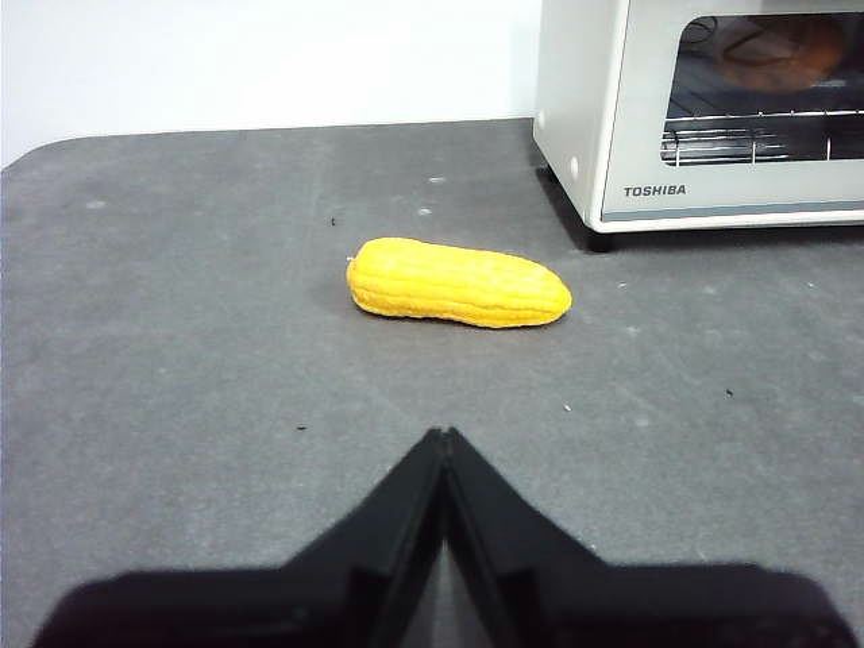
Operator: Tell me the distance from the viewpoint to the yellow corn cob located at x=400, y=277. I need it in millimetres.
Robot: approx. 357 millimetres
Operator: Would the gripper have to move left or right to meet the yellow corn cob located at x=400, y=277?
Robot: left
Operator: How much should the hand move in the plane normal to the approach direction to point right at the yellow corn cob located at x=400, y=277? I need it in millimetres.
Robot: 26 millimetres to the left, 28 millimetres down
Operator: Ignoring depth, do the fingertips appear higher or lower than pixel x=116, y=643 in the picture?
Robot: higher
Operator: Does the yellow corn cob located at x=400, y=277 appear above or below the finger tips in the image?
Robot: above
